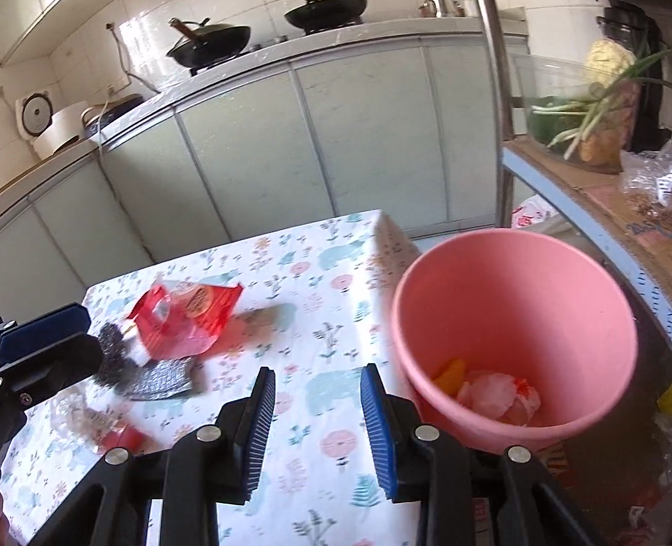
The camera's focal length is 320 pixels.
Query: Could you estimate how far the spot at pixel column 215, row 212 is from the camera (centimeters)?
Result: 104.5 centimeters
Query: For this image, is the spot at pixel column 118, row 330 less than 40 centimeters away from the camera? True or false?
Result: true
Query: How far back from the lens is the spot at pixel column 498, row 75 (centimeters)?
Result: 39.6 centimeters
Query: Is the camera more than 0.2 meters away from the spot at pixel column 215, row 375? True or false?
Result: true
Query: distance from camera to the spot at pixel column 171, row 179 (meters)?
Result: 0.953 meters
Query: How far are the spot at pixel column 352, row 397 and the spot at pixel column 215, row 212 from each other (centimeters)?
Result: 99.0 centimeters
